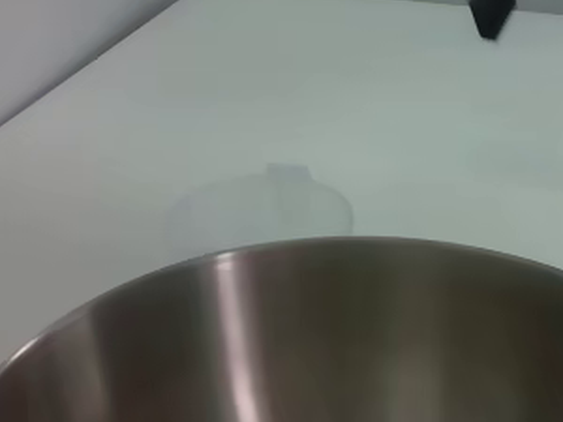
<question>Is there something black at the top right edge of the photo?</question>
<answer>Yes, there is.</answer>
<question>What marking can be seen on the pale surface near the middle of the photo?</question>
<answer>A faint rounded outline</answer>
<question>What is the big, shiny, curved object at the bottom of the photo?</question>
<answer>It looks like a metal bowl or pot.</answer>
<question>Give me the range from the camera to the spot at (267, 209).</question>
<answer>~58.4 centimetres</answer>
